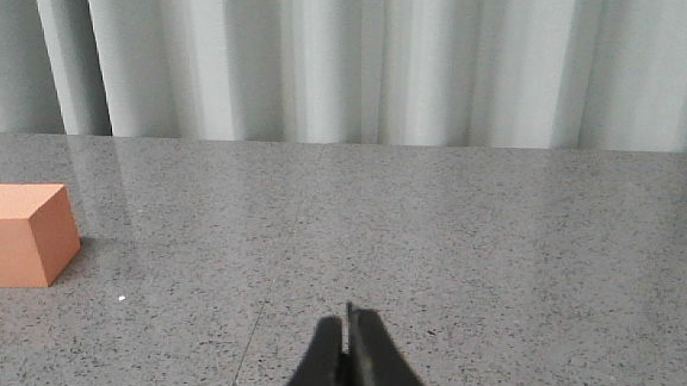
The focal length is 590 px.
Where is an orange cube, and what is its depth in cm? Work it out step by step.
Position in the image: (16, 234)
Endpoints: (20, 184), (20, 286)
Size in the image = 286 - 184 = 102 px
True size ~ 8.2 cm
Depth = focal length * true size / size in the image = 590 * 8.2 / 102 = 47.4 cm
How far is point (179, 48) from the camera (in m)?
0.731
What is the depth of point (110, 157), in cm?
69.2
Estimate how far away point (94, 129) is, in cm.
78.3
